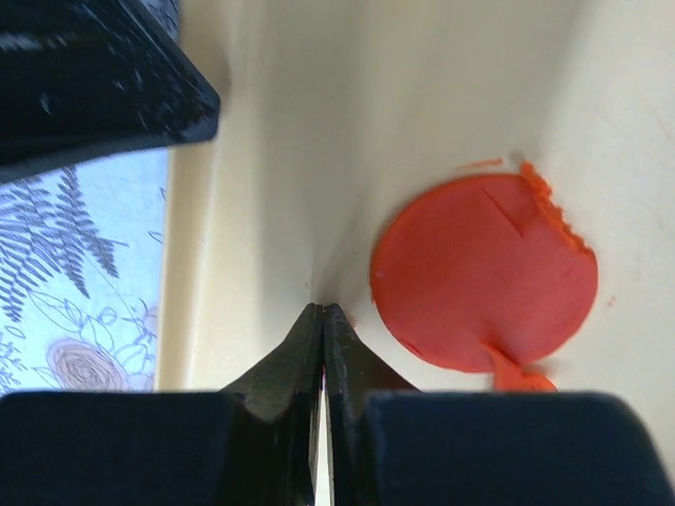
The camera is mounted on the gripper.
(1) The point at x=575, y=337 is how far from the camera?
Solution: Along the camera's viewing axis, the point at x=575, y=337 is 0.138m out.
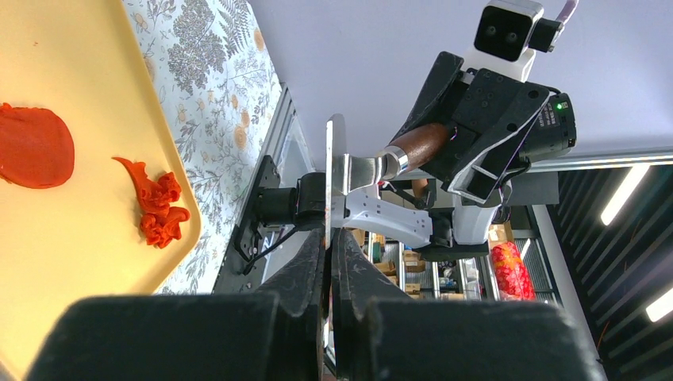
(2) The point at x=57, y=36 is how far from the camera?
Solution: Along the camera's viewing axis, the point at x=57, y=36 is 0.263m out.
